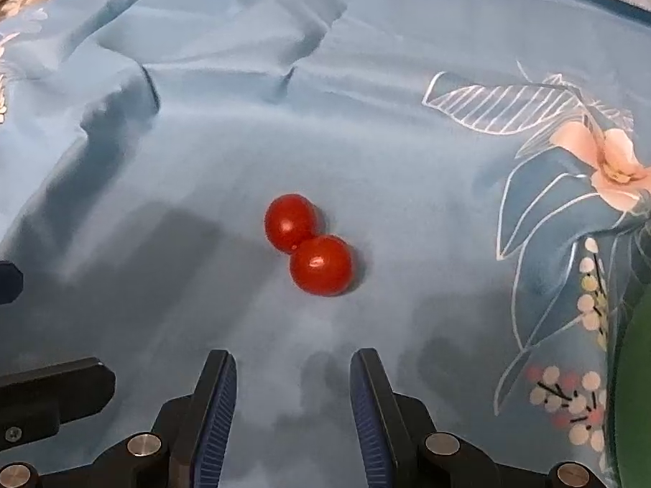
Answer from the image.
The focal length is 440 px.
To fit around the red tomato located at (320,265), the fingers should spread 1.1 inches.
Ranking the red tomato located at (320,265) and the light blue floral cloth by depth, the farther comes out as the light blue floral cloth.
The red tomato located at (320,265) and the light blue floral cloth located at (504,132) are 5.5 inches apart.
